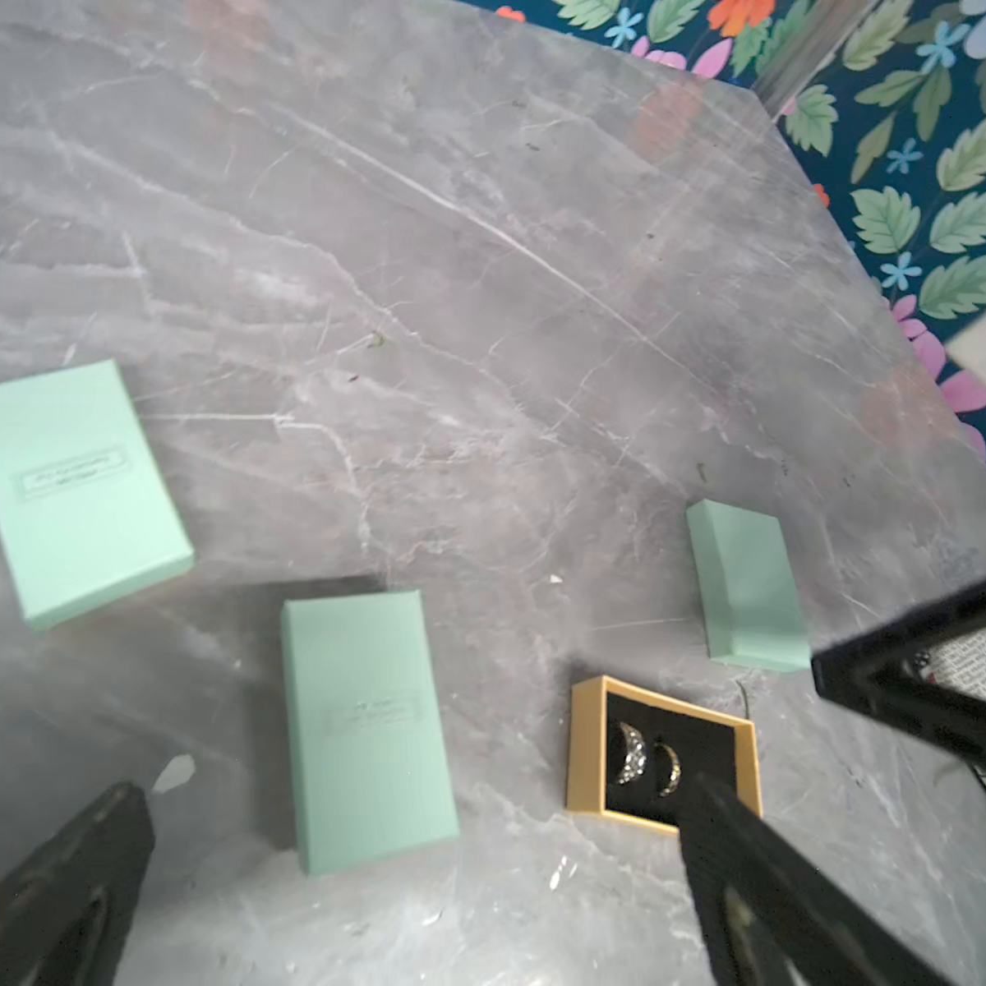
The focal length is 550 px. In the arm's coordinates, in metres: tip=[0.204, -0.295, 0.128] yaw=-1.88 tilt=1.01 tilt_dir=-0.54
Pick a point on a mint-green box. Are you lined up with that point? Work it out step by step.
Mint-green box: at (365, 730)
Going straight down, the gripper lands at: (324, 815)
Gap right in the picture ≈ 0.012 m
Gap up in the picture ≈ 0.023 m
Picture right, in the arm's axes = (cos(yaw), sin(yaw)) = (cos(-1.88), sin(-1.88)) = (-0.304, -0.953)
Picture up, in the arm's axes = (-sin(yaw), cos(yaw)) = (0.953, -0.304)
Move = gap right × picture right + gap up × picture up = 0.012 × (-0.304, -0.953) + 0.023 × (0.953, -0.304) = (0.018, -0.018) m
Goal = tip + move = (0.204, -0.295) + (0.018, -0.018) = (0.222, -0.313) m
Length of the move = √(0.018² + (-0.018)²) = 0.025 m
Lined up (within 0.02 m)? 0.025 ≥ 0.02, so no
